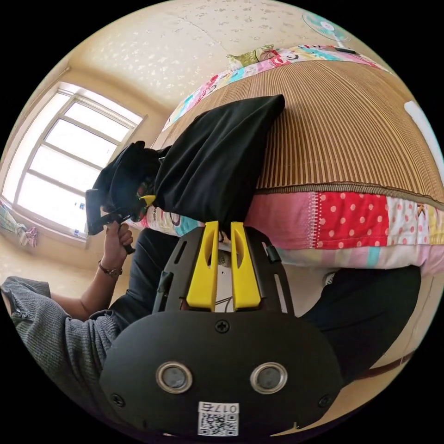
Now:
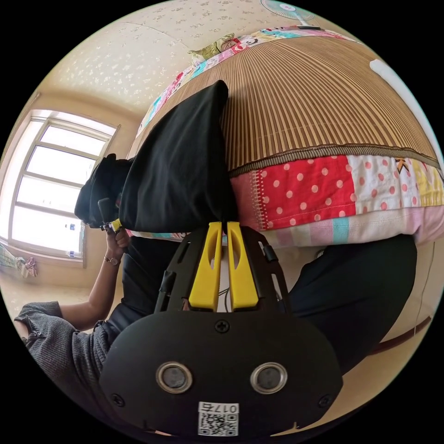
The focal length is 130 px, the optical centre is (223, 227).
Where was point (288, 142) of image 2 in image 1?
[343, 173]
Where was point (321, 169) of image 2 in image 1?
[368, 204]
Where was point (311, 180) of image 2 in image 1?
[360, 211]
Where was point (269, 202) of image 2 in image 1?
[325, 224]
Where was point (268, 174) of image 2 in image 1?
[327, 199]
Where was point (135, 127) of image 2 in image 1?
[162, 120]
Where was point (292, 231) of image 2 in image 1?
[336, 252]
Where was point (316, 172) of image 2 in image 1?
[365, 206]
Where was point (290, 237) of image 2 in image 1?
[333, 257]
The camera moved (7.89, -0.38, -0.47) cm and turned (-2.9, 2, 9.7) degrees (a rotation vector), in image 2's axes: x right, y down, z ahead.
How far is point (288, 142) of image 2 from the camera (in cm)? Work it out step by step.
Same point in image 1: (343, 173)
Lens distortion: too large to triangulate
Estimated depth ≈ 14.6 cm
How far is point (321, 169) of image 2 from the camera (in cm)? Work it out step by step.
Same point in image 1: (368, 204)
Lens distortion: too large to triangulate
Estimated depth ≈ 12.2 cm
